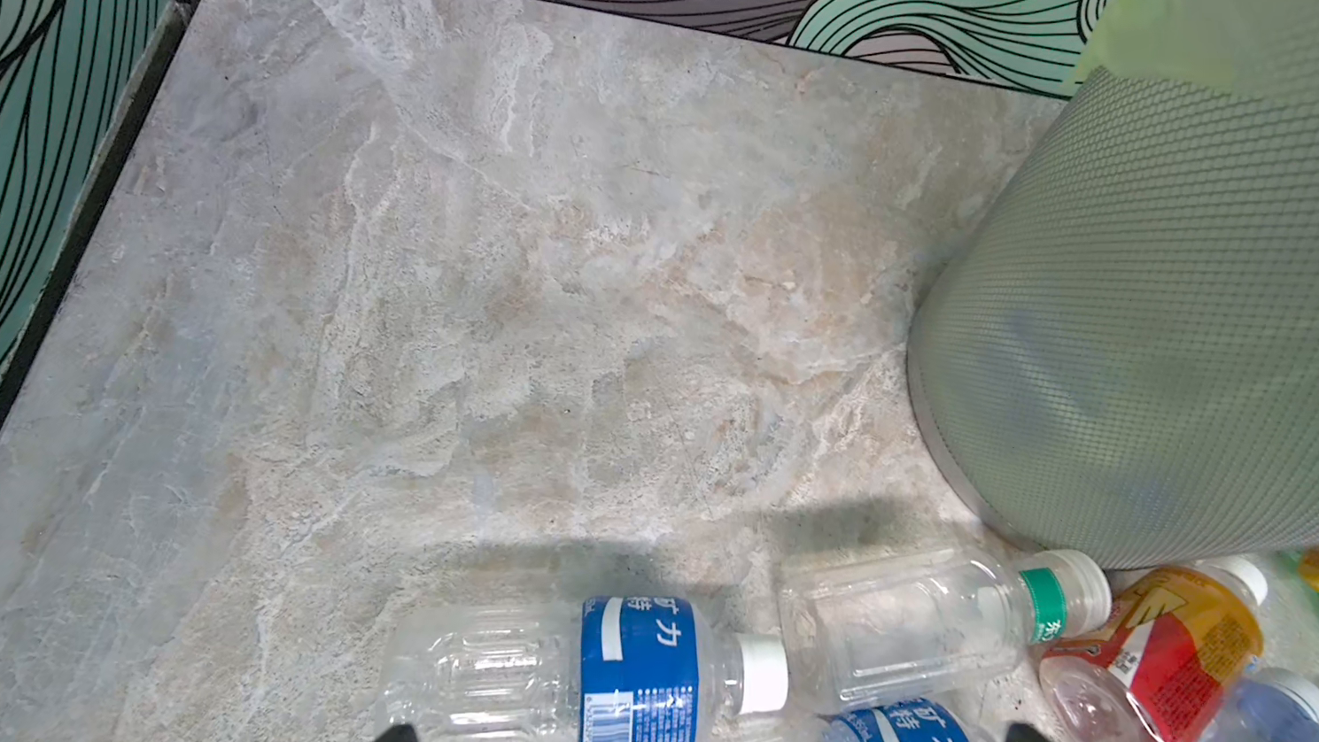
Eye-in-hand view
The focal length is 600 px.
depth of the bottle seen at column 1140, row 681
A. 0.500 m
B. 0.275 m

B

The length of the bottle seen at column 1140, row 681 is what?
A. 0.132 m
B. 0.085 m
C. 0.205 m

A

